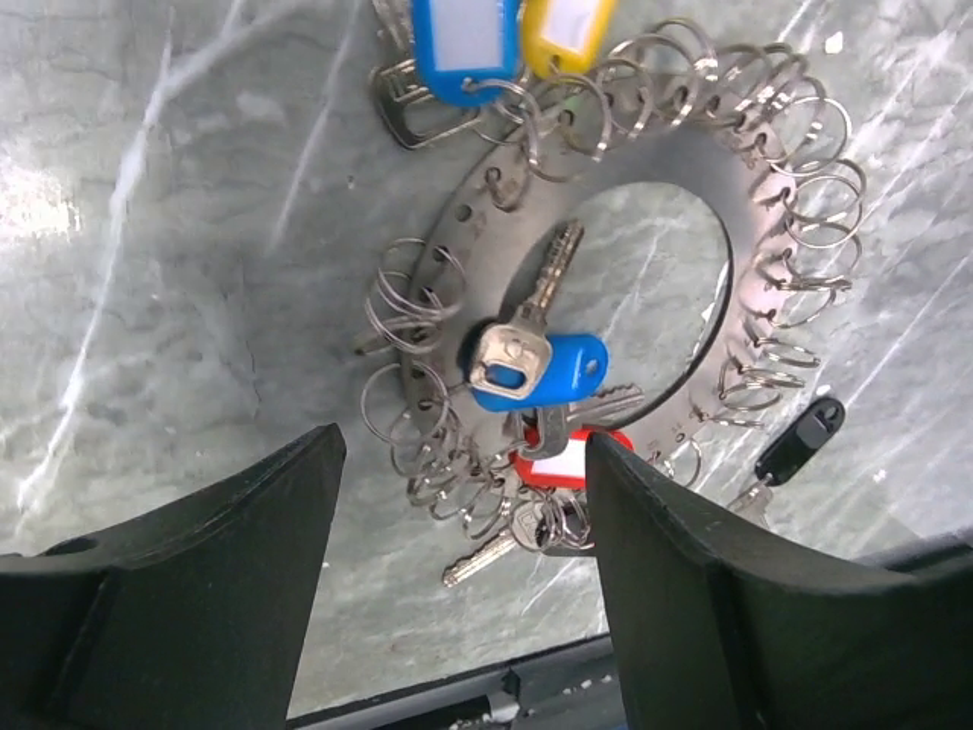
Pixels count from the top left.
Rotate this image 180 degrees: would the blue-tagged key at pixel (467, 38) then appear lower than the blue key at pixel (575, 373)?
Yes.
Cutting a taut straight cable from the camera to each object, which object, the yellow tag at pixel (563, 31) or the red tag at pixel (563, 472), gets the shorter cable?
The yellow tag.
